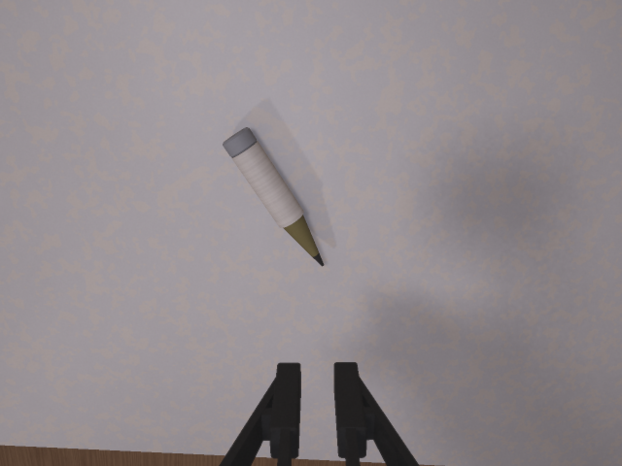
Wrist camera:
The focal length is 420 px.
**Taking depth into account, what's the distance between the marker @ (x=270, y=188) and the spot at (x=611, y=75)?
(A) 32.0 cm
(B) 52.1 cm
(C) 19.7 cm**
(C) 19.7 cm

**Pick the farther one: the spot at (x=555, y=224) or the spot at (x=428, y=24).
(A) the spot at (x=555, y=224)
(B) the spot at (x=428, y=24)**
(A) the spot at (x=555, y=224)

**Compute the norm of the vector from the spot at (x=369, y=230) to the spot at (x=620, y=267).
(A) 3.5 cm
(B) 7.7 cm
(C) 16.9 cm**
(C) 16.9 cm

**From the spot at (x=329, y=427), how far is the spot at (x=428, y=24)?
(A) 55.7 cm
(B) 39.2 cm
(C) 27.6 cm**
(C) 27.6 cm

